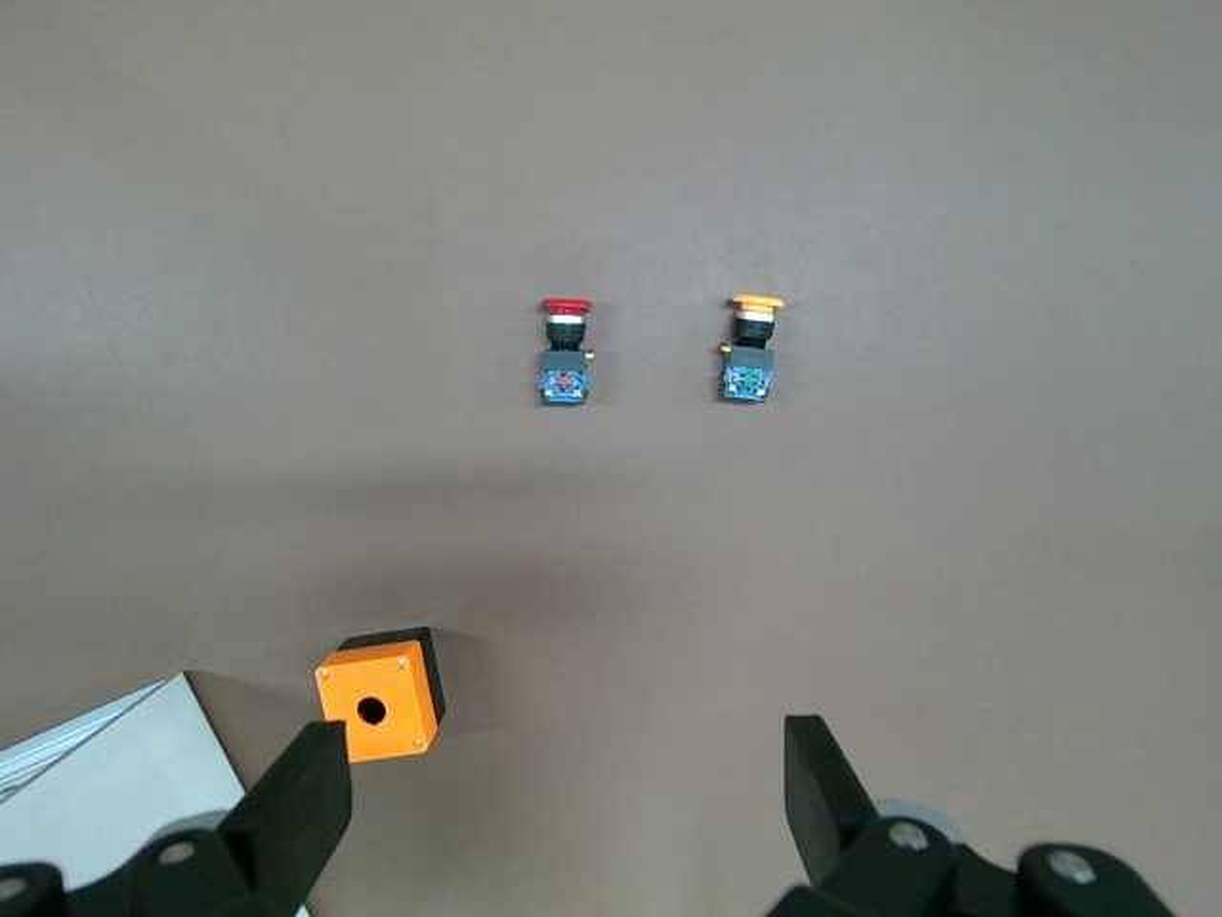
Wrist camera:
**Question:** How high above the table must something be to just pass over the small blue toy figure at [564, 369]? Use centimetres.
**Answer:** 2.9 cm

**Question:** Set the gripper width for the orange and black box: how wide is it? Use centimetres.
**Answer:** 8.9 cm

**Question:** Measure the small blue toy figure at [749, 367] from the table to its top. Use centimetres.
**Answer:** 2.9 cm

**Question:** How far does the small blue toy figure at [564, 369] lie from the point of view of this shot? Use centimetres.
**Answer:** 54.5 cm

